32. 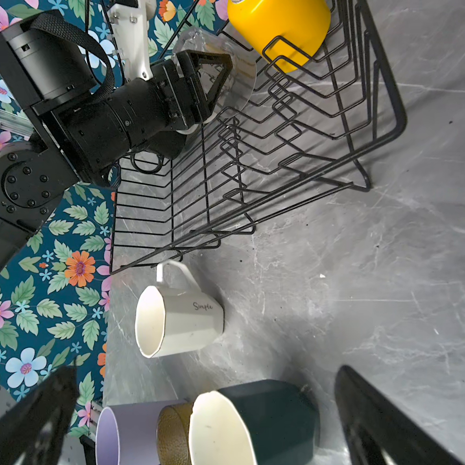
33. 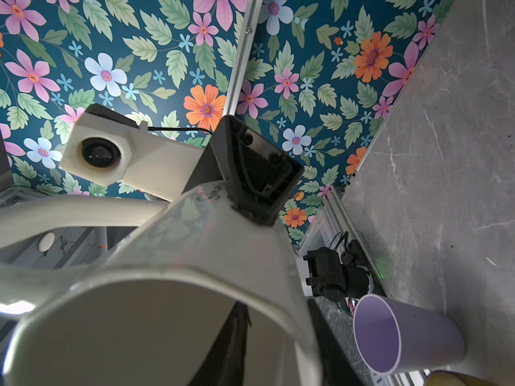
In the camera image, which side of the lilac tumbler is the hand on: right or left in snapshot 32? Right.
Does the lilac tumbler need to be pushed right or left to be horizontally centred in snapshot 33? Left.
